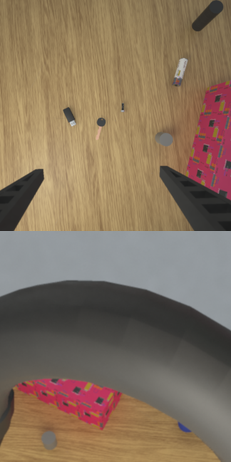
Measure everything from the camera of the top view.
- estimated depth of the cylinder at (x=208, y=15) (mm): 327
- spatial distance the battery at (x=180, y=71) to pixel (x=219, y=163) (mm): 206
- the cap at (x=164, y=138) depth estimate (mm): 333
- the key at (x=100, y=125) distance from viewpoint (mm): 350
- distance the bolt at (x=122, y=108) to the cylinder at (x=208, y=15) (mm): 270
